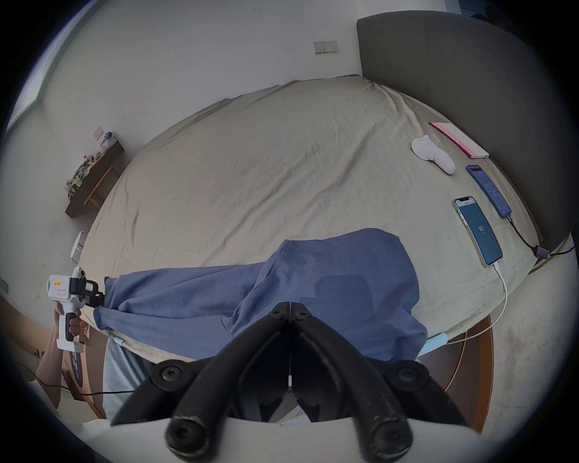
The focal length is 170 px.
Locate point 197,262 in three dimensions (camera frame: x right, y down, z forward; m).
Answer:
(-0.167, 0.055, 0.280)

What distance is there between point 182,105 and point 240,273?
1530 millimetres

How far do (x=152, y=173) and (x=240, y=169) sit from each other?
1.809ft

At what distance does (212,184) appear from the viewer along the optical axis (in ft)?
1.300

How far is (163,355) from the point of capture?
0.634 ft

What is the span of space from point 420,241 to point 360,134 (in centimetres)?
32.9

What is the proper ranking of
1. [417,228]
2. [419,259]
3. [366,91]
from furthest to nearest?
[366,91]
[417,228]
[419,259]

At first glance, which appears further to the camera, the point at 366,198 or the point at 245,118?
the point at 245,118

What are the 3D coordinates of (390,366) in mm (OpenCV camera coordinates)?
(41, 55, 48)

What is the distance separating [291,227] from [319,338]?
0.218 meters

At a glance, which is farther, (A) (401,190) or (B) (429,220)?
(A) (401,190)

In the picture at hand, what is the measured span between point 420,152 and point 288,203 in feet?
1.152

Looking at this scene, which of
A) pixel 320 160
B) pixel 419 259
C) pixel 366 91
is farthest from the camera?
pixel 366 91

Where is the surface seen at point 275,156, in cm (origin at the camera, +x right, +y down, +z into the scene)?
(-3.4, -18.7, 39.9)

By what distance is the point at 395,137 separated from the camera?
1.197 feet

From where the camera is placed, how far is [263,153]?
1.376 ft

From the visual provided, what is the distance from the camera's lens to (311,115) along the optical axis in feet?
1.655

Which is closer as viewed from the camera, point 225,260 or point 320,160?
point 225,260

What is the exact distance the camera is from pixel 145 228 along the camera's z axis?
0.380 meters

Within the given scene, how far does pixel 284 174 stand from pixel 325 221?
0.499 feet

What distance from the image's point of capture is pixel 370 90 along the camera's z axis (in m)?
0.629

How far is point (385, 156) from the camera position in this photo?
329mm

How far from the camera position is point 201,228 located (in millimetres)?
323
